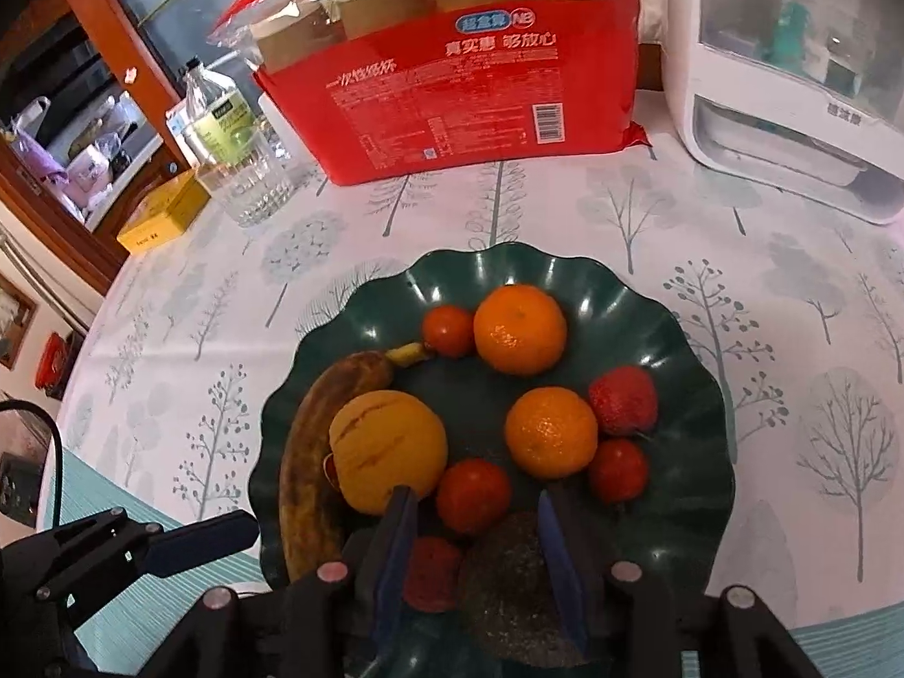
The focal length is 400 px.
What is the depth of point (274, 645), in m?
0.062
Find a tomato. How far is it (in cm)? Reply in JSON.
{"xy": [473, 495], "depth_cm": 15.4}
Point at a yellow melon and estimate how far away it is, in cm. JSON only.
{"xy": [388, 451], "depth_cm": 14.7}
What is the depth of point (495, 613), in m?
0.121
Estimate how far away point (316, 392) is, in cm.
18.7
